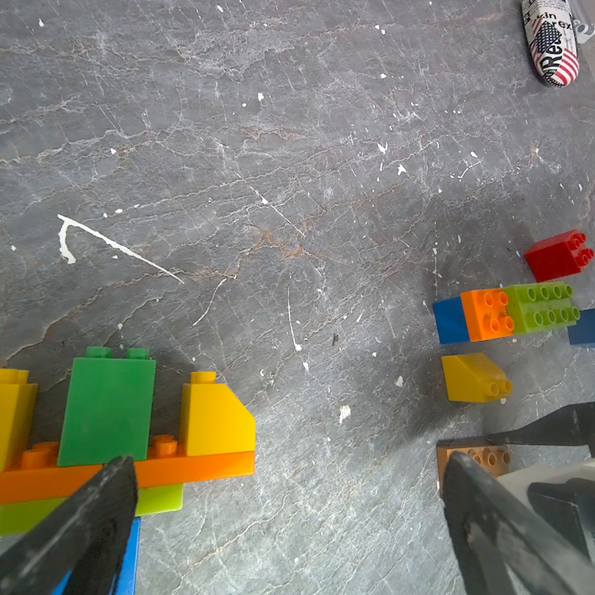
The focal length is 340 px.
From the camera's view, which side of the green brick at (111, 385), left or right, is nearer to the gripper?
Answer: right
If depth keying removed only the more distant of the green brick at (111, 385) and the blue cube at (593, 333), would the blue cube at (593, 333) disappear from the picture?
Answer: yes
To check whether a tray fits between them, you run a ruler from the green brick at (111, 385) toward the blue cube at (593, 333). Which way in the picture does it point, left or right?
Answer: right
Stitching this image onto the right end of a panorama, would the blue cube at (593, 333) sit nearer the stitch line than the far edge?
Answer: no
